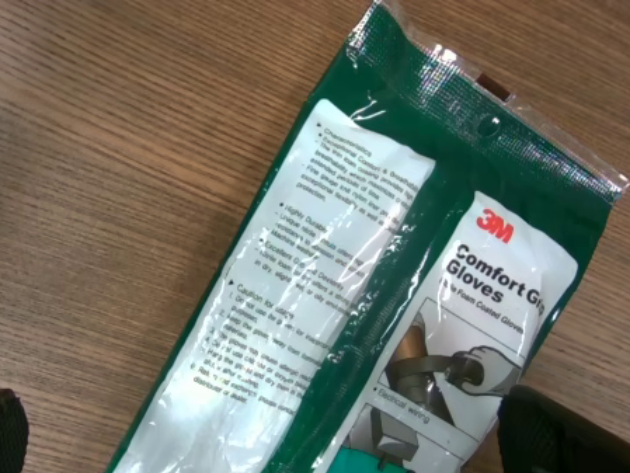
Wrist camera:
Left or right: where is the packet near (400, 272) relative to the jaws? Right
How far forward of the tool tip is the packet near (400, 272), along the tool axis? About 8.3 centimeters
